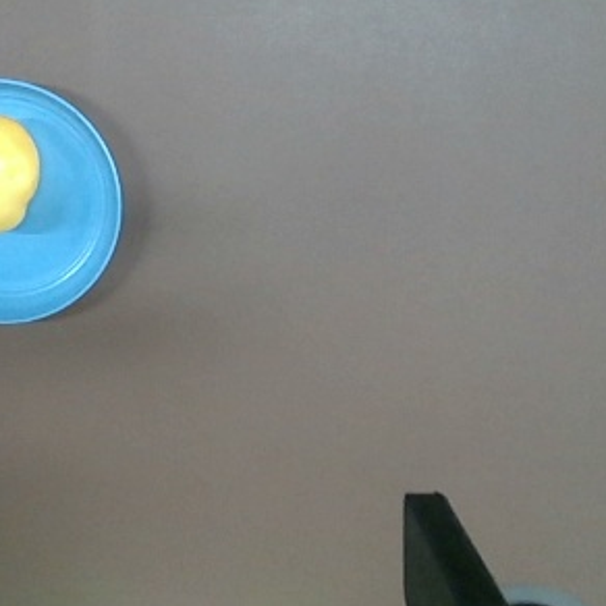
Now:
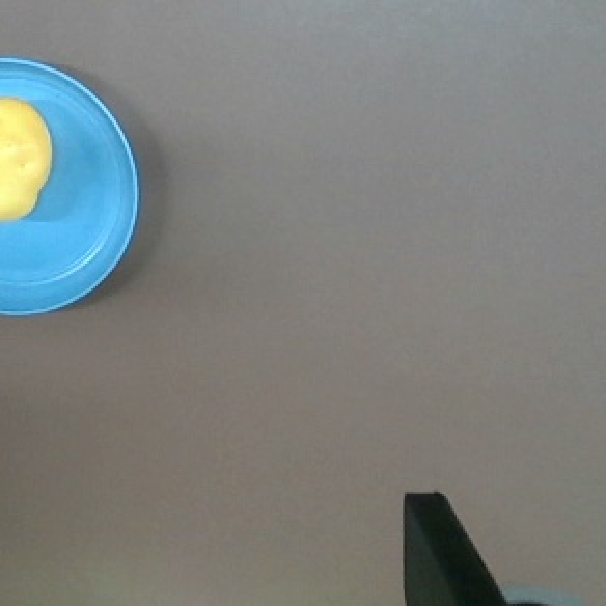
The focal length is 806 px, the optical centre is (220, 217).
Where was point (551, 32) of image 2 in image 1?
[504, 43]
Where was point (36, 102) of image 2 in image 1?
[24, 120]
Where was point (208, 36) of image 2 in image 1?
[184, 55]
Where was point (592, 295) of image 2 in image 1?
[556, 291]
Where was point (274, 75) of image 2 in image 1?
[248, 90]
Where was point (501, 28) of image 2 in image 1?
[457, 40]
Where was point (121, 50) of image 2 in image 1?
[103, 70]
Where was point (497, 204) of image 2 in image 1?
[461, 206]
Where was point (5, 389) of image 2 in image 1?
out of view
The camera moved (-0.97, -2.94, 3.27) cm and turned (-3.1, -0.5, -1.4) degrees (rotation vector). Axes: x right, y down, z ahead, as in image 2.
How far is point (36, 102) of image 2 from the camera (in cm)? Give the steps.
Same point in image 1: (24, 120)
Lens distortion: small
Corrected for the turn = (24, 120) rotated by (3.1, 0.5, 1.4) degrees = (33, 71)
Disparity in y = 71 - 102 = -31 px
Pixels from centre = 71 - 217 = -146 px
Depth = (focal length * move down - pixels from centre * move ahead) / disparity = (806 * (-2.94) - (-146) * 3.27) / (-31) = (-2369.64 - (-477.42)) / (-31) = -1892.22 / (-31) = 61.0 cm
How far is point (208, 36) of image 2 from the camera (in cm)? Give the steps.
Same point in image 1: (184, 55)
Lens distortion: small
Corrected for the turn = (184, 55) rotated by (3.1, 0.5, 1.4) degrees = (195, 8)
Disparity in y = 8 - 36 = -28 px
Pixels from centre = 8 - 217 = -209 px
Depth = (focal length * move down - pixels from centre * move ahead) / disparity = (806 * (-2.94) - (-209) * 3.27) / (-28) = (-2369.64 - (-683.43)) / (-28) = -1686.21 / (-28) = 60.2 cm
